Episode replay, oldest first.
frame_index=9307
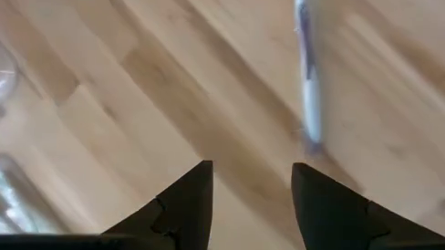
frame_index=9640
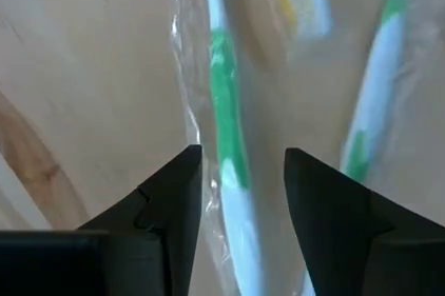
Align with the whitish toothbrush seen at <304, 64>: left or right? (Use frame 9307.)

Right

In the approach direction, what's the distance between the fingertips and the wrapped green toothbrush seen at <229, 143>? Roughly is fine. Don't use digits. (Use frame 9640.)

Thirty-one millimetres

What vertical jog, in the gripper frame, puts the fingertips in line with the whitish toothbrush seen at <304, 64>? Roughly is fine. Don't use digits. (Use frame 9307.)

Up: twenty-three millimetres

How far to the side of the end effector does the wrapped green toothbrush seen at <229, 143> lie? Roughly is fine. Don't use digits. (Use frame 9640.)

Left: five millimetres

